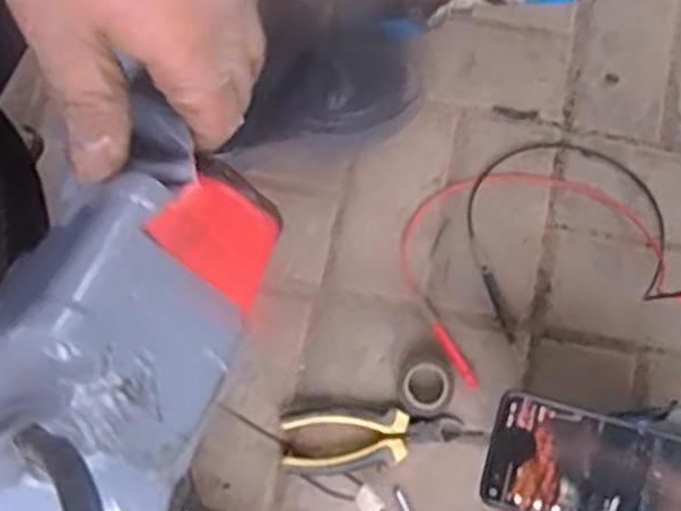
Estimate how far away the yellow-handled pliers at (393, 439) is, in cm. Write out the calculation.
Edges: (277, 439), (486, 439)
True size across the view: about 18.0 cm
Size in the image = 486 - 277 = 209 px
Focal length: about 780 px
Distance from the camera = focal length * true size / size in the image = 780 * 18.0 / 209 = 67.2 cm
